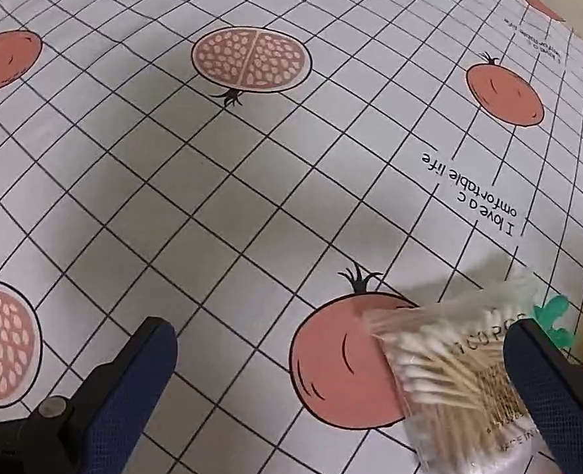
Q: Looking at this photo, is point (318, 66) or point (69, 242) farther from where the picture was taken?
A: Point (318, 66)
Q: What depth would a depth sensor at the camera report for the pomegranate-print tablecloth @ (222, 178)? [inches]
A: About 8in
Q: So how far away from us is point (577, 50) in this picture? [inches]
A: About 12in
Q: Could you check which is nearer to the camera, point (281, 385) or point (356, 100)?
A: Point (281, 385)
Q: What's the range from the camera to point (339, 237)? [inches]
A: About 7in
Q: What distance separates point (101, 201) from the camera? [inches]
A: About 7in
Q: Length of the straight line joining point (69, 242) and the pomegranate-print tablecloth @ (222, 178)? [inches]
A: About 3in
